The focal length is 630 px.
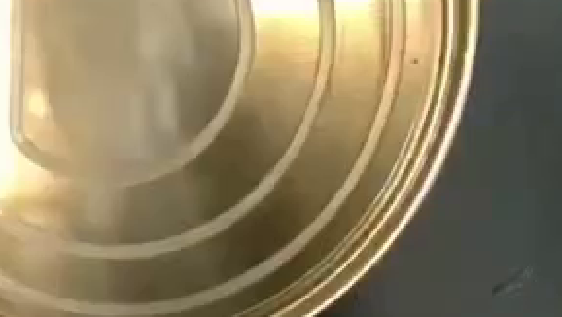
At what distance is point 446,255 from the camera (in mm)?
107

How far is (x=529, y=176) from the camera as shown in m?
0.114

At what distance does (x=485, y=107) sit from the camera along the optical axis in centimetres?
11.9

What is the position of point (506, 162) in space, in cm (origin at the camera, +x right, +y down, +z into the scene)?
(3.8, 0.1, 11.5)

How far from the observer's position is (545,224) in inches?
4.36

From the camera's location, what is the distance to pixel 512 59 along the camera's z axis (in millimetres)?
123

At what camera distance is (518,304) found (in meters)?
0.105

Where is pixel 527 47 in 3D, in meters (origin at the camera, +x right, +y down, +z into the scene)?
(0.044, -0.019, 0.125)

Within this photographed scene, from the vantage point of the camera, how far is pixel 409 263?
106 millimetres

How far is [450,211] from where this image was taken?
4.35 inches

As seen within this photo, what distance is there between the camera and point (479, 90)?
0.120 m

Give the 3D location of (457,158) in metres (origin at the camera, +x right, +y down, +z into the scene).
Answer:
(0.030, 0.000, 0.115)
